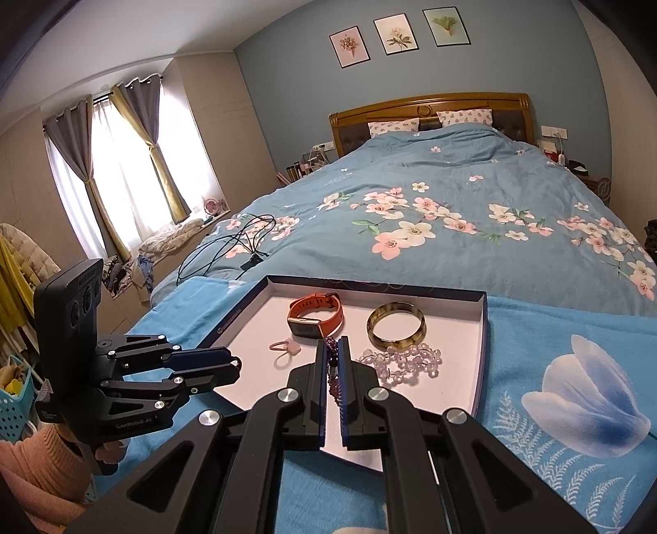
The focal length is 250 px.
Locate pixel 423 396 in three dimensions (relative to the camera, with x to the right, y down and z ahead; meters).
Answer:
(0.079, 0.094, 0.188)

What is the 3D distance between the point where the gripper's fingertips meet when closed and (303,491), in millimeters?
126

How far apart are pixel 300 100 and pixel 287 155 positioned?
2.274ft

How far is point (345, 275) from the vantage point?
1.646 feet

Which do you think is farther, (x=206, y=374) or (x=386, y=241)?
(x=386, y=241)

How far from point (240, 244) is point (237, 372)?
2.622ft

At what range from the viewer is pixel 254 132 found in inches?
96.15

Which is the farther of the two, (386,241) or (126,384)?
(386,241)

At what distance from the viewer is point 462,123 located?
1339 mm

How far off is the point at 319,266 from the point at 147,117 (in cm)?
265.2

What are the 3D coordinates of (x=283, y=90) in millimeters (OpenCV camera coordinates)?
(-492, -2057, 2067)

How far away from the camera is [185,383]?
149 mm

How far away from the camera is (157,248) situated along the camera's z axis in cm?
180.7

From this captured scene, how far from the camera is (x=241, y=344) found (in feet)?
1.009

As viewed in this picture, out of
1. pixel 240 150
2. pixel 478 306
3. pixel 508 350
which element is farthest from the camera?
pixel 240 150

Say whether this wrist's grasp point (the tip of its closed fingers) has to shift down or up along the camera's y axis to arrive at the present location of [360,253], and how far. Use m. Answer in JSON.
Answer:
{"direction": "up", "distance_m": 0.101}

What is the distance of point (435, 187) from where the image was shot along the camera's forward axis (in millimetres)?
778

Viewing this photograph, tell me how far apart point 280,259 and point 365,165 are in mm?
1062

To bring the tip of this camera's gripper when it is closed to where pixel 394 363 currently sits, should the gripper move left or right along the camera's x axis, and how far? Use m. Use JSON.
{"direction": "right", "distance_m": 0.060}

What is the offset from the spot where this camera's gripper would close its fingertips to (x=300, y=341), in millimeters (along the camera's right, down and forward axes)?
(-35, 28, 155)

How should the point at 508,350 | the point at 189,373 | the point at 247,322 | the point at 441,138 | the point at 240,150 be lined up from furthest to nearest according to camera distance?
1. the point at 240,150
2. the point at 441,138
3. the point at 247,322
4. the point at 508,350
5. the point at 189,373

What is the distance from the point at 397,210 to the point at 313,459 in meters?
0.597

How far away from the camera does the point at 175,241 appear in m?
1.918

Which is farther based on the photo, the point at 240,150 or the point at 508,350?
the point at 240,150

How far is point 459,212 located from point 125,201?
8.636 ft

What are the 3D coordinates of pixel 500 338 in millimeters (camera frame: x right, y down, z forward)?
(165, 52, 200)

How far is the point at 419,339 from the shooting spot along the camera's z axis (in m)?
0.235
